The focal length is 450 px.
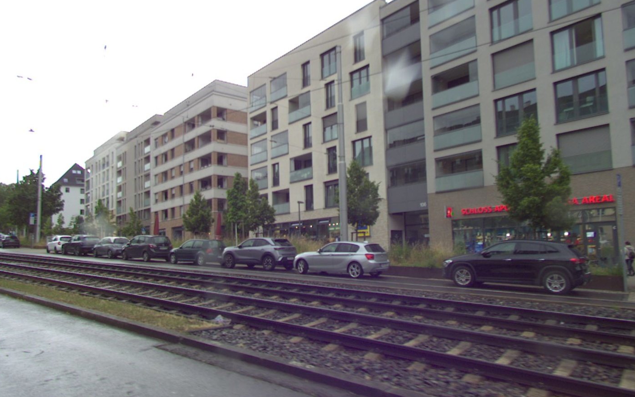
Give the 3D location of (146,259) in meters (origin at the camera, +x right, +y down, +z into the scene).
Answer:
(-10.26, 3.52, 26.36)

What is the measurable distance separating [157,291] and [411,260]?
11675mm

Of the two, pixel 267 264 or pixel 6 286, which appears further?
pixel 267 264

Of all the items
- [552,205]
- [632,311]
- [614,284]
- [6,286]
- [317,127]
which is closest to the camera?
[632,311]

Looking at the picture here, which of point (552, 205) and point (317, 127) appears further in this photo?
point (317, 127)

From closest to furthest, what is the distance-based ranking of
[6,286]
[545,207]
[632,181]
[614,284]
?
[6,286], [614,284], [545,207], [632,181]

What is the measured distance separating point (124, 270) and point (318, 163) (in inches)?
959

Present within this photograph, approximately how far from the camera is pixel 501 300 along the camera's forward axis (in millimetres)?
10742

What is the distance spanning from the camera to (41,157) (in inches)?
2064

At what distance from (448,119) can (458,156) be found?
2828 mm

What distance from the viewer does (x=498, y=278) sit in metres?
14.8

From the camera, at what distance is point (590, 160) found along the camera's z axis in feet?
82.3

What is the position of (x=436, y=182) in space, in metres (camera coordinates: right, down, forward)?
(8.09, -1.03, 31.79)

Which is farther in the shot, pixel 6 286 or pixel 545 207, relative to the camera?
pixel 545 207

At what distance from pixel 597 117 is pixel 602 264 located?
39.3 feet

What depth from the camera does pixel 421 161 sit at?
33.0 meters

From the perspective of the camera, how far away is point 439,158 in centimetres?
3172

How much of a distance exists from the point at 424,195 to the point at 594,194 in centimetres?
1045

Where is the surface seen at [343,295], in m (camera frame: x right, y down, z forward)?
(0.68, 2.51, 12.02)

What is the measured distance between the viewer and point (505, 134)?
93.7ft

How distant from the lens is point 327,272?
18673 mm

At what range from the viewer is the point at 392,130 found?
36080mm

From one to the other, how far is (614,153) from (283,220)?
27755mm
